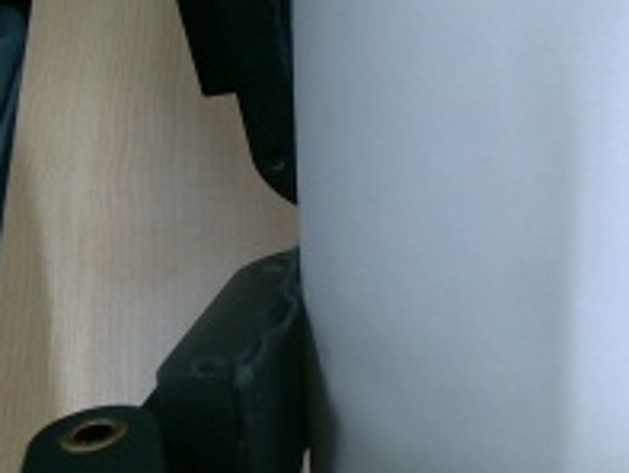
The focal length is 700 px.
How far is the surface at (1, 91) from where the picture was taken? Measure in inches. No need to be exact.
Maybe 9 in.
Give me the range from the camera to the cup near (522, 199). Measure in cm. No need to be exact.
It's 6 cm away.
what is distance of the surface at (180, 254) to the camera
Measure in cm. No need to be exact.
Looks like 19 cm.
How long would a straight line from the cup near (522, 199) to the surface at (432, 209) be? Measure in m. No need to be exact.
That's roughly 0.01 m.
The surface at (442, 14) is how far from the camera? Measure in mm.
It's about 66 mm away.
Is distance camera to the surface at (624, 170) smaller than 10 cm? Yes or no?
Yes.
